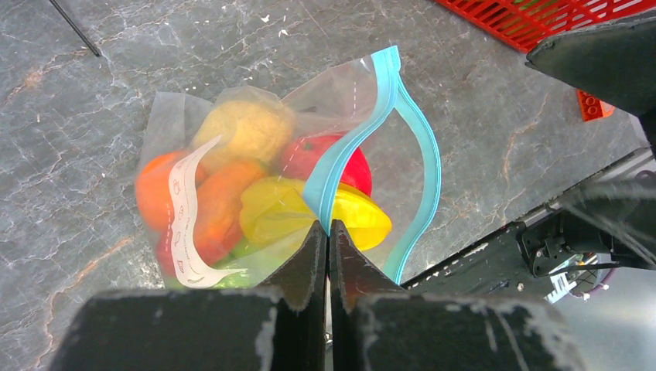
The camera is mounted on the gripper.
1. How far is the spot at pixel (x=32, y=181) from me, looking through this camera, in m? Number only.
0.291
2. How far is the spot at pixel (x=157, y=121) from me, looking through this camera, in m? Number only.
0.331
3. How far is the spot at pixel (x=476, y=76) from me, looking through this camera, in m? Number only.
0.488
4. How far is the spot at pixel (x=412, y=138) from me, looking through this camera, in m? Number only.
0.436
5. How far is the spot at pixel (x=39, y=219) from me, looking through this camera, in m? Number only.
0.289
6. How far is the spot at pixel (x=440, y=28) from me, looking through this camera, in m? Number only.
0.475
